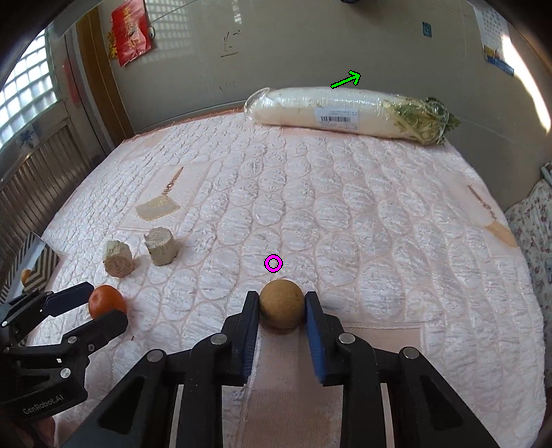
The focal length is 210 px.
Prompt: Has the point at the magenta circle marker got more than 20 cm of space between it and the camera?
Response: no

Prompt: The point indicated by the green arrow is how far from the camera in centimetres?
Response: 41.1 cm

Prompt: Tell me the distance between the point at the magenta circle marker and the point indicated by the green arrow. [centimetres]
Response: 58.7 cm

